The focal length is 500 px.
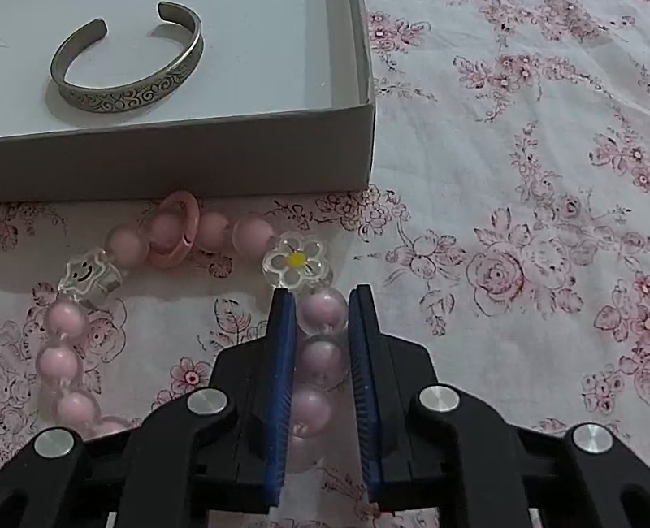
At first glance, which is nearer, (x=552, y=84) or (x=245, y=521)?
(x=245, y=521)

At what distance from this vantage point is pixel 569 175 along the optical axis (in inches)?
6.03

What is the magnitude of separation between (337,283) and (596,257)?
0.259ft

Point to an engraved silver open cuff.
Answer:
(127, 71)

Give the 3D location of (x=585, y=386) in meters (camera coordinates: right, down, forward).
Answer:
(0.068, 0.035, 0.118)

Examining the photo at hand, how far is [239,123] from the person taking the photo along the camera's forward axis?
122mm

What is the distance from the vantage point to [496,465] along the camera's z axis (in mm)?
65

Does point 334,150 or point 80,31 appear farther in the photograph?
point 80,31

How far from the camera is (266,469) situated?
0.070 m

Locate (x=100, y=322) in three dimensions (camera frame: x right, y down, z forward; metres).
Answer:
(-0.063, 0.018, 0.132)

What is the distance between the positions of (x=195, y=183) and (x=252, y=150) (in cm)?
2.3

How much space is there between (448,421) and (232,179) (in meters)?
0.096

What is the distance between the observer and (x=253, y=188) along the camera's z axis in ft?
0.481

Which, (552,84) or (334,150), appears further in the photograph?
(552,84)

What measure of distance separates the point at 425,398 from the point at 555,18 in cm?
20.8

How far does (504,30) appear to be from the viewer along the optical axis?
195 millimetres

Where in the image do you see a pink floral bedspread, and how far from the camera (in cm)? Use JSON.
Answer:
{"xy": [608, 157], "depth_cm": 15.6}

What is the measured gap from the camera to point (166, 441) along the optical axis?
70mm

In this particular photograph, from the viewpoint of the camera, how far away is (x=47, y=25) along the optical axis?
210 millimetres
